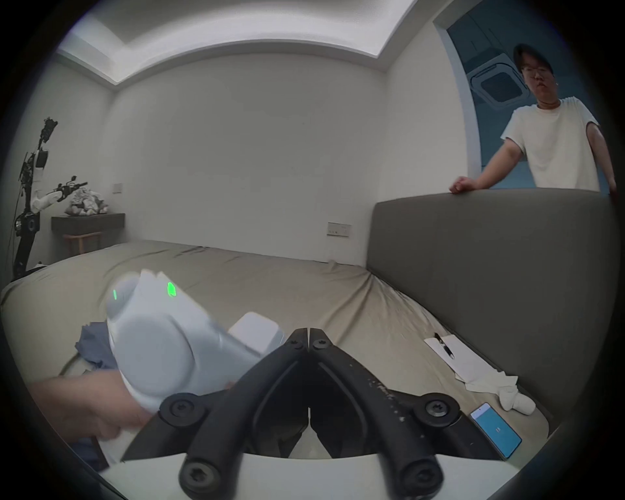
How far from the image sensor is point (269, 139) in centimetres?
117.6

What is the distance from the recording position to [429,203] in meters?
0.679

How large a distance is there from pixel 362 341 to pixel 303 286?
0.422 metres

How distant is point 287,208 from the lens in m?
1.290

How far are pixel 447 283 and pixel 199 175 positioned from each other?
1644 millimetres

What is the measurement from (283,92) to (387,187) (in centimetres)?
111.5

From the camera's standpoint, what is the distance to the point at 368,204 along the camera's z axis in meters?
1.338

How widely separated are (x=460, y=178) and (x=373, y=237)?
0.804 m

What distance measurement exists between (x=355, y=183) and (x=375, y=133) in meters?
0.470

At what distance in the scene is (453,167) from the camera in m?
0.604

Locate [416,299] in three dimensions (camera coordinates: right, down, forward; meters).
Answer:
(0.462, 0.219, 0.723)

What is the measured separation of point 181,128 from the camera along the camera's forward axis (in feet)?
3.472

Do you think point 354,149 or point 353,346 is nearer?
point 353,346

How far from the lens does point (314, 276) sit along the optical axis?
1.012 metres

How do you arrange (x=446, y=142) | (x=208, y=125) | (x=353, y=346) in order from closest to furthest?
(x=353, y=346) → (x=446, y=142) → (x=208, y=125)

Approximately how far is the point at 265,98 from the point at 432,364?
179.9 centimetres

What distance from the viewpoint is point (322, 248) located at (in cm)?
137.0

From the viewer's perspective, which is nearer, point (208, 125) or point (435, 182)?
point (435, 182)

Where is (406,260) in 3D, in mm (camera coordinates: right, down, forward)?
(463, 48, 843)

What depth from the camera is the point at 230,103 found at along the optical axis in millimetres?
1075

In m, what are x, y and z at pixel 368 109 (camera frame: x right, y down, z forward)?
(0.459, -1.156, 1.185)

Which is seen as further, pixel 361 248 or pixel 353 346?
pixel 361 248

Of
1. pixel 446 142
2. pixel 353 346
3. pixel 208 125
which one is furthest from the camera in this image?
pixel 208 125
